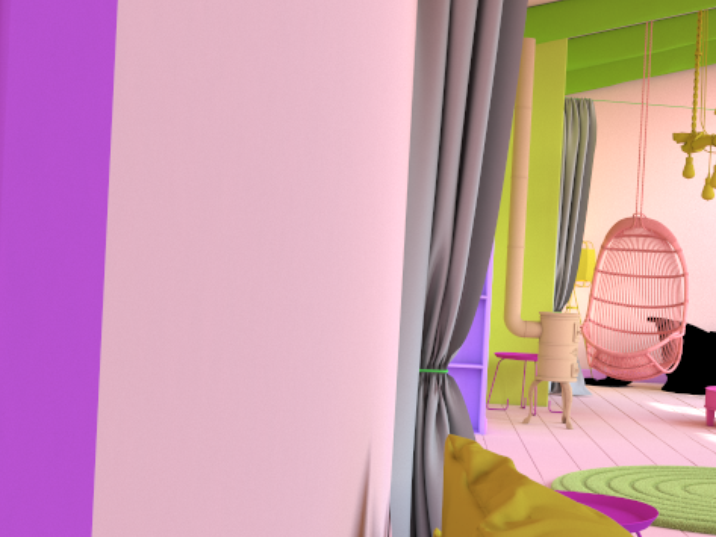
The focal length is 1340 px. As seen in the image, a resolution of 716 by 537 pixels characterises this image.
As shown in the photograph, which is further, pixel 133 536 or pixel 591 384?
pixel 591 384

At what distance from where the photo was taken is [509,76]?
4.48 meters

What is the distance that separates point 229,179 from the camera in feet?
1.68

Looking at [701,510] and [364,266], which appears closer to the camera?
[364,266]

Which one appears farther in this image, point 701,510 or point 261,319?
point 701,510

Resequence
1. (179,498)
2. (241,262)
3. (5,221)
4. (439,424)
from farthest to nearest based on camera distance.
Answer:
(439,424) → (241,262) → (179,498) → (5,221)

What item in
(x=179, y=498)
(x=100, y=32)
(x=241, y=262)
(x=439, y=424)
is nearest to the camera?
(x=100, y=32)

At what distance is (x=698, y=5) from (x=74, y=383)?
1040cm

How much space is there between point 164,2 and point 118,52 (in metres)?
0.05

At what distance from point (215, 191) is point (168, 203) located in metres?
0.09

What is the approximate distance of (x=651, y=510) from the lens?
12.1 ft

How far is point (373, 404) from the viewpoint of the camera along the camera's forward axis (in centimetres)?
222

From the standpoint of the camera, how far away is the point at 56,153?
0.25 metres

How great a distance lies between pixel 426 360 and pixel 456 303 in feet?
0.72

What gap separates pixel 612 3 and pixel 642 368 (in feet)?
9.22

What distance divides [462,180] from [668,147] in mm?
10356

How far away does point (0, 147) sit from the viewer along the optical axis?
0.72 ft

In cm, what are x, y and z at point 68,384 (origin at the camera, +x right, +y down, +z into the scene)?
(-6, 2, 27)

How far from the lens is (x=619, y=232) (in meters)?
10.8

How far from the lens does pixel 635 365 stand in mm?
10328

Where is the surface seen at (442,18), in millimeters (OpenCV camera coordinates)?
(281, -823, 4432)

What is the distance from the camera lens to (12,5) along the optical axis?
0.73 ft

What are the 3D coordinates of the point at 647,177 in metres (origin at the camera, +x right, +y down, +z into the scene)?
(3.12, -0.98, 14.33)
